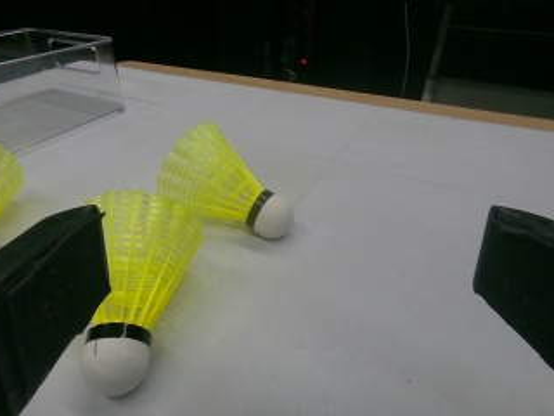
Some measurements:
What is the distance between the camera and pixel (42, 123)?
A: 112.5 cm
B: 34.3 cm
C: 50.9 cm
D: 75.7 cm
B
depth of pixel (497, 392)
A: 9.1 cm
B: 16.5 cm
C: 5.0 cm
B
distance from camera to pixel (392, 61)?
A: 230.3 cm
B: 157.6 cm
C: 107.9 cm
B
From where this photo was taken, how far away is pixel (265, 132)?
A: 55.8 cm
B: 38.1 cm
B
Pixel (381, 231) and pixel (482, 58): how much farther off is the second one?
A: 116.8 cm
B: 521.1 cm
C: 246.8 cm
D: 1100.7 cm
A
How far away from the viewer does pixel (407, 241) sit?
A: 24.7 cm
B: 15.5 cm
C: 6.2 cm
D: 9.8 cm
A
